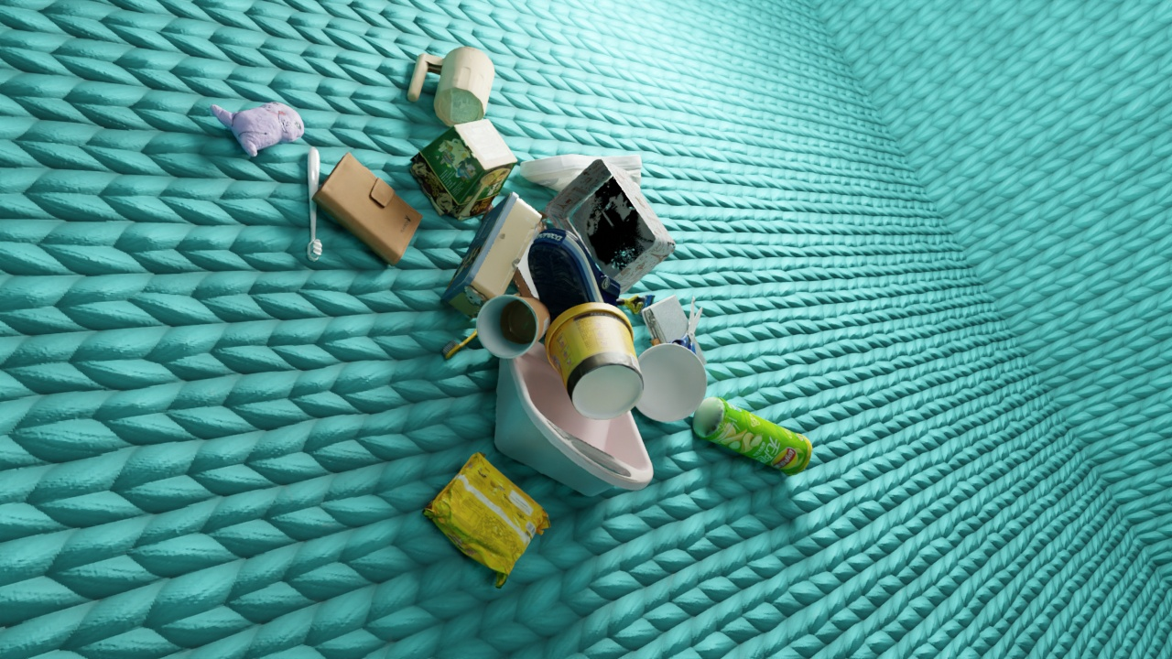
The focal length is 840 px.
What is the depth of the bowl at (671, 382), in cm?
128.2
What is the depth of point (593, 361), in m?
1.019
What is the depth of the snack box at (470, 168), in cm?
121.1
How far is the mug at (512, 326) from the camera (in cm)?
107.9
